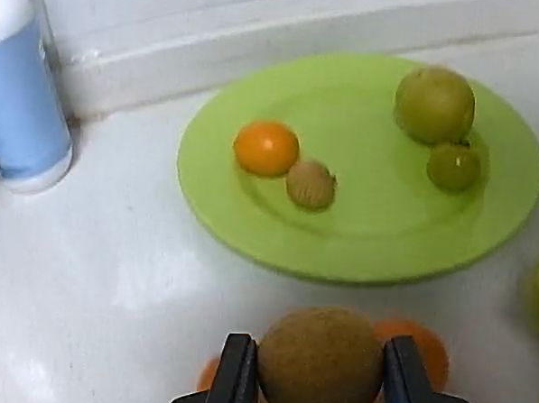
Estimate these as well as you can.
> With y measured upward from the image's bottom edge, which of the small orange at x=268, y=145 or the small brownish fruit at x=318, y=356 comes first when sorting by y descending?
the small orange
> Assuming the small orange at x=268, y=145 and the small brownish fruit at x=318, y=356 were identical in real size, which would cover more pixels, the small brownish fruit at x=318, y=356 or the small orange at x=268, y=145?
the small brownish fruit
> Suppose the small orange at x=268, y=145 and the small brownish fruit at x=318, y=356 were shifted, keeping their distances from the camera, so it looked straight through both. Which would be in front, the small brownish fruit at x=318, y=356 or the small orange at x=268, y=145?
the small brownish fruit
